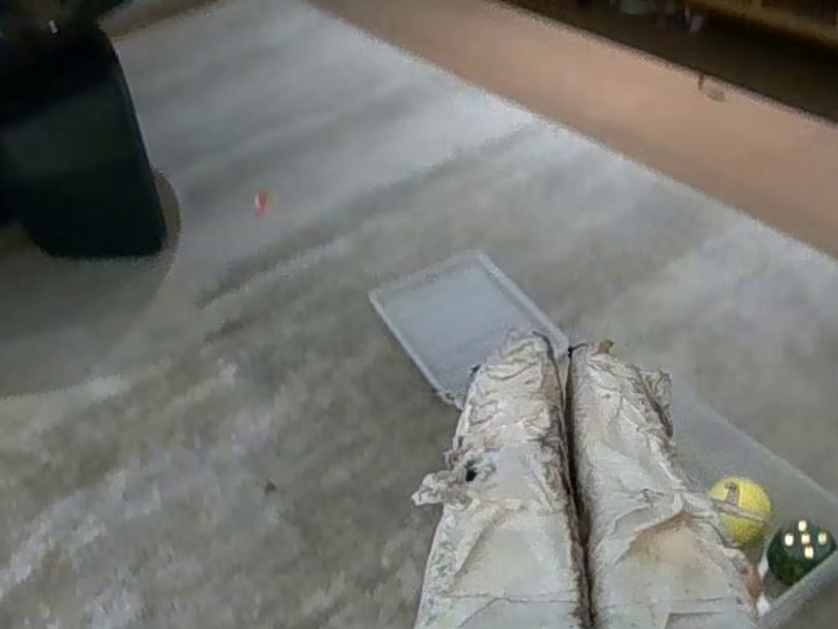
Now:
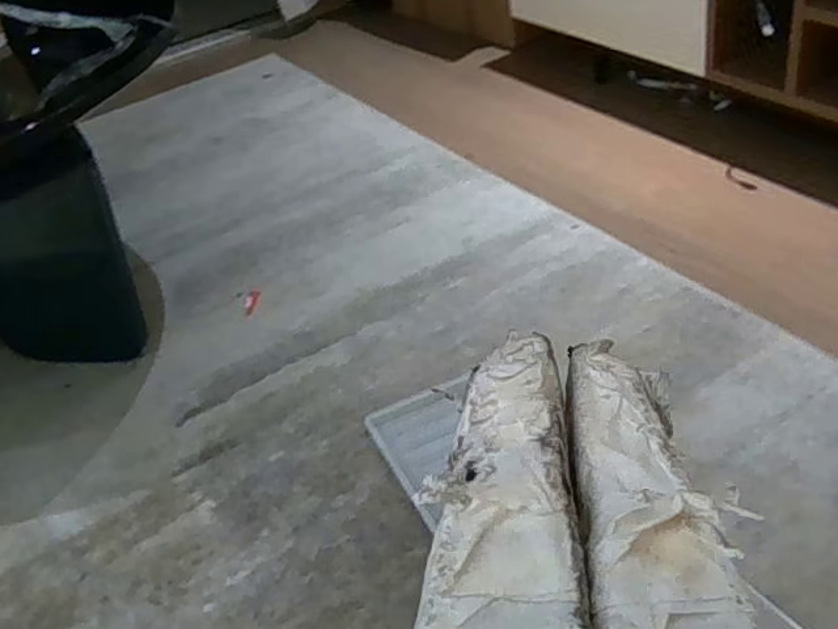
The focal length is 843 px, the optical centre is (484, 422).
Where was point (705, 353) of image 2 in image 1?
[673, 235]
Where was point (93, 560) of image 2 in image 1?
[131, 415]
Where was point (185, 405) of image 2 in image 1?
[204, 291]
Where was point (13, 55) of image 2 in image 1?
out of view
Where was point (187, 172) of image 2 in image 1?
[193, 94]
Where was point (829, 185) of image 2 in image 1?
[792, 92]
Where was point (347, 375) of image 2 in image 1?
[351, 262]
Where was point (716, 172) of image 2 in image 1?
[689, 84]
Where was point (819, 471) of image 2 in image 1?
[770, 326]
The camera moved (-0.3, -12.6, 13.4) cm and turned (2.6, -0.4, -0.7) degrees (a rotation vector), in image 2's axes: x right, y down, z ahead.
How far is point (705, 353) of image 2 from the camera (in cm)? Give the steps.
Same point in image 1: (673, 235)
Lens distortion: small
Corrected for the turn = (673, 235) rotated by (-2.6, 0.4, 0.7) degrees = (680, 277)
Disparity in y = 277 − 353 = -76 px
Pixels from centre = 277 − 422 = -145 px
Depth = (focal length × move down − pixels from centre × move ahead) / disparity = (843 × (-12.6) − (-145) × 13.4) / (-76) = (-10621.8 − (-1943)) / (-76) = -8678.8 / (-76) = 114.2 cm
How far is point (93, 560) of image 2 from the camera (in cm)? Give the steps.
Same point in image 1: (131, 415)
Lens distortion: small
Corrected for the turn = (131, 415) rotated by (-2.6, 0.4, 0.7) degrees = (138, 449)
Disparity in y = 449 − 560 = -111 px
Pixels from centre = 449 − 422 = 27 px
Depth = (focal length × move down − pixels from centre × move ahead) / disparity = (843 × (-12.6) − 27 × 13.4) / (-111) = (-10621.8 − 361.8) / (-111) = -10983.6 / (-111) = 99.0 cm
